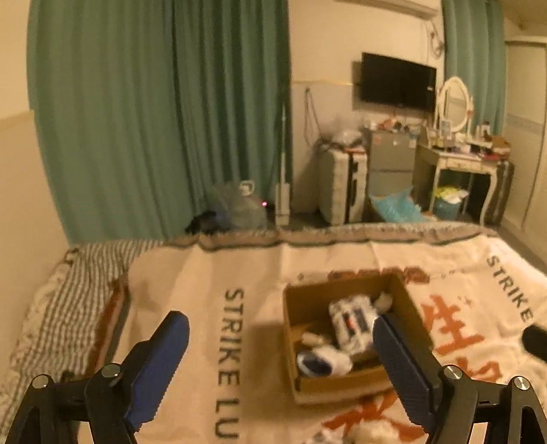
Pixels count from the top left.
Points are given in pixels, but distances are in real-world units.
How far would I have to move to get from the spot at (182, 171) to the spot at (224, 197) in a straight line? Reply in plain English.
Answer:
It comes to 0.46 meters.
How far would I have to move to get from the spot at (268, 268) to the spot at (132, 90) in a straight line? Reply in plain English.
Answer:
It comes to 1.26 meters.
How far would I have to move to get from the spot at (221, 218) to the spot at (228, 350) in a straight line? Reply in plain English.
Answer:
It comes to 1.68 meters.
